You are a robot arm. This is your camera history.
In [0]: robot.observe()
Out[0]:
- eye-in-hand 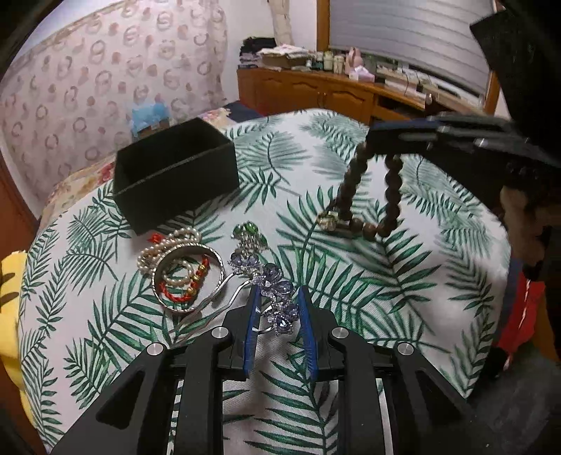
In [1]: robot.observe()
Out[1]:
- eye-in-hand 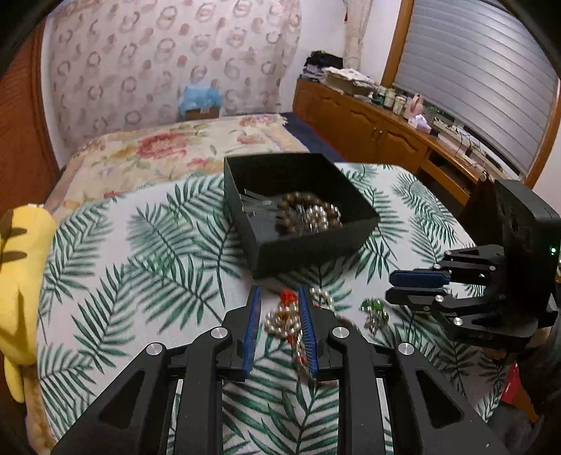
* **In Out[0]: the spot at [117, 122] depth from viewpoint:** 1288 mm.
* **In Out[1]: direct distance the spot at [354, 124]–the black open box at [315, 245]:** 1605 mm.
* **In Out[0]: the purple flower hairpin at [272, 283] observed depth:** 132 mm.
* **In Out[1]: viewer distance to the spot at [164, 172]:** 729 mm.
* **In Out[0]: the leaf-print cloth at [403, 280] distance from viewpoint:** 160 mm.
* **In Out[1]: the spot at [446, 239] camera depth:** 290 mm.
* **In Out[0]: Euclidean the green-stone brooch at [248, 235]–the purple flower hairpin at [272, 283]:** 68 mm.
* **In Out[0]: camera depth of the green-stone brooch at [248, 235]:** 189 mm.
